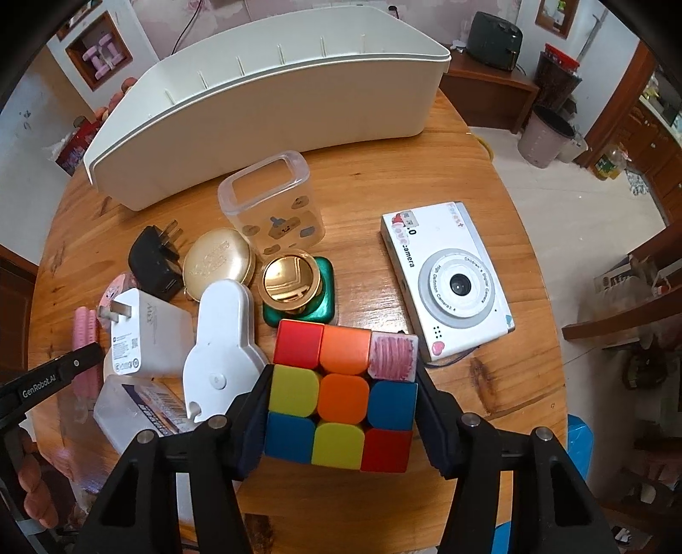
Work out which of the surface at (324,337) and the round wooden table at pixel (502,239) is closer to the camera. Tell me briefly.
Closer: the surface at (324,337)
I'd like to know which is nearer the camera: the surface at (158,171) or the surface at (413,514). Answer in a sentence.
The surface at (413,514) is closest.
Which is farther away in this picture, the surface at (495,359) or the surface at (192,231)? Tell me briefly.
The surface at (192,231).
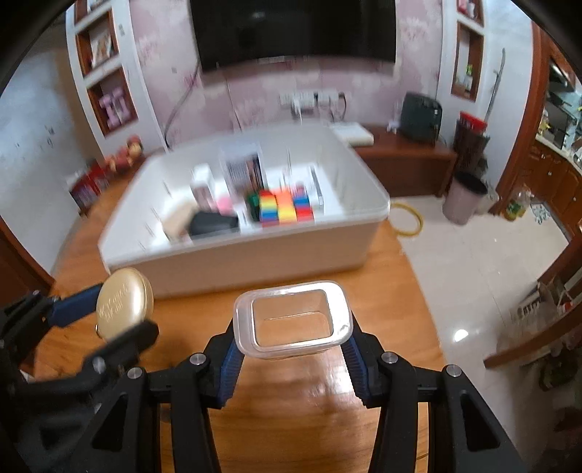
Work out which of the surface at (434,167) and the white bin at pixel (255,255) is closer to the camera. Tell me briefly.
Closer: the white bin at pixel (255,255)
I'd like to know which is nearer the camera: the surface at (240,429) or the surface at (443,187). Answer in a sentence.
The surface at (240,429) is closest.
Which is farther away in this picture, the surface at (172,159) or the surface at (415,306)? Tell me briefly.
The surface at (172,159).
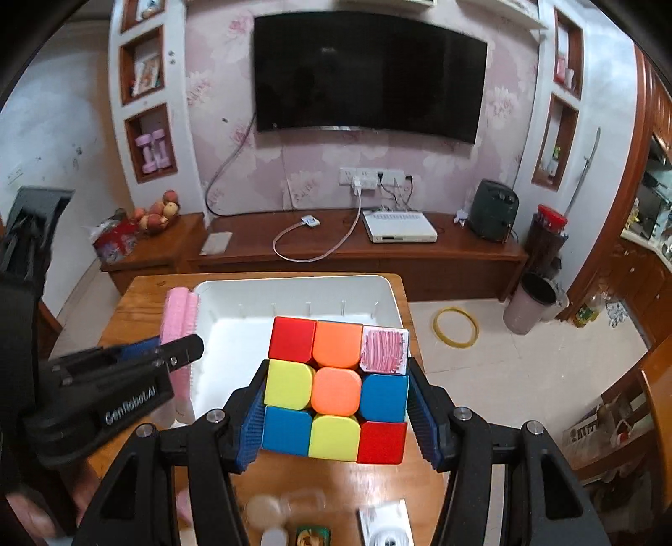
Work out which of the pink roller at pixel (177,311) and the wooden TV bench at pixel (339,255) is closer to the camera. Tell me briefly.
Closer: the pink roller
I'd like to know which is nearer the camera: the multicoloured puzzle cube at pixel (337,391) or the surface at (155,273). Answer in a sentence.
The multicoloured puzzle cube at pixel (337,391) is closest.
Which is farther away in this picture, the wall television at pixel (368,74) or the bucket at pixel (531,302)? Tell me briefly.
The bucket.
